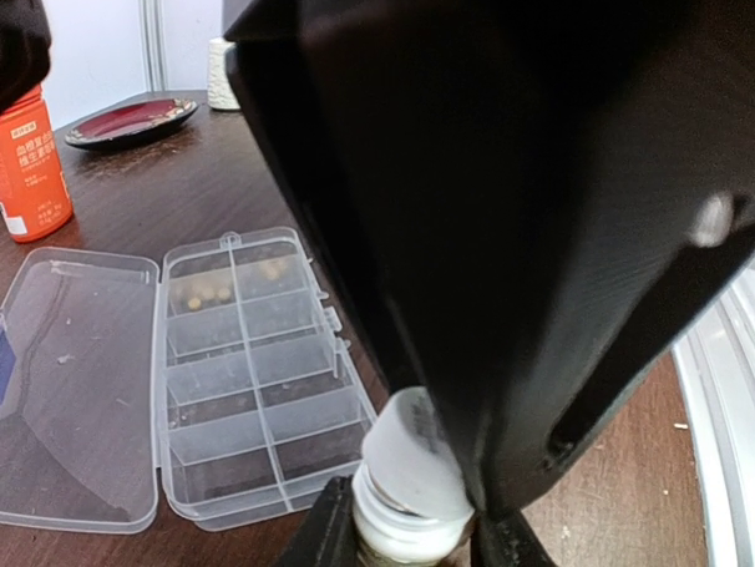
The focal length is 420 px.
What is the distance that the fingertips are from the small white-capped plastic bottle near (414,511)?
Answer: 2.9 centimeters
